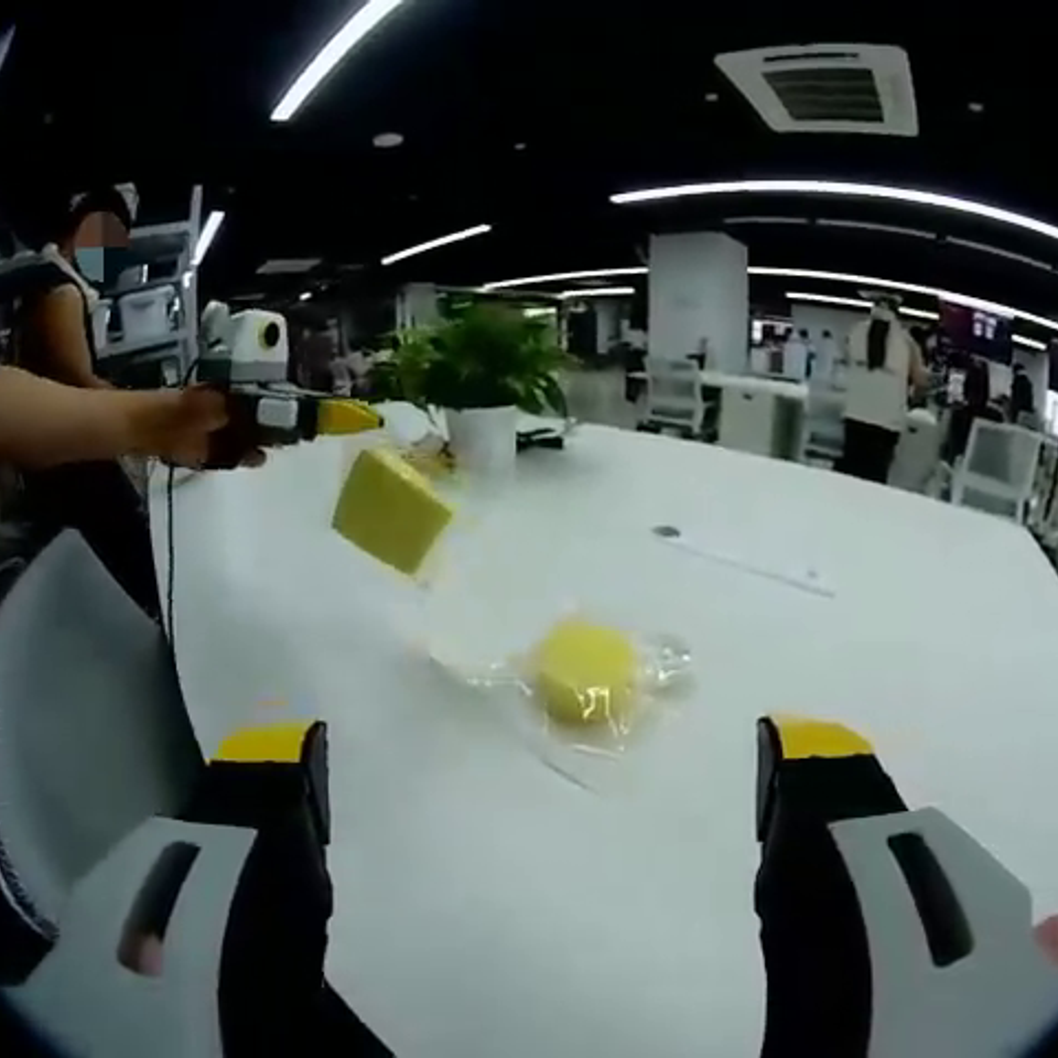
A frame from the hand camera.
> In a Ken Burns effect going from the yellow silicone cube near (x=391, y=512) to the round yellow silicone block near (x=583, y=662), does the view drift right or left? Format: JSON
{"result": "right"}
> In a Ken Burns effect going from the yellow silicone cube near (x=391, y=512) to the round yellow silicone block near (x=583, y=662), does the view drift right or left? Format: JSON
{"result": "right"}
